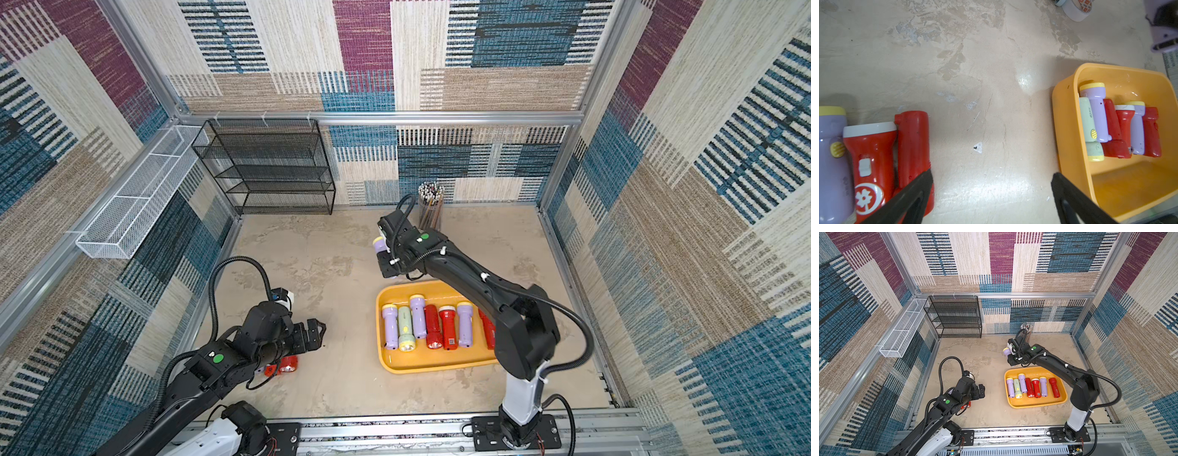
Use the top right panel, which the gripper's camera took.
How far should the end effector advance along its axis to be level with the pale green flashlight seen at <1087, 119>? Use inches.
6.0 inches
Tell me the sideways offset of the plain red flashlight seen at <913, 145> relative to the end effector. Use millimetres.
Left by 101 millimetres
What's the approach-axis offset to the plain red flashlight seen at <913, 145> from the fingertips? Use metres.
0.060 metres
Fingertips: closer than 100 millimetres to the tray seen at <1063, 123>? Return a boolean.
False
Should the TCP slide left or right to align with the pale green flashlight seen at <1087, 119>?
Right
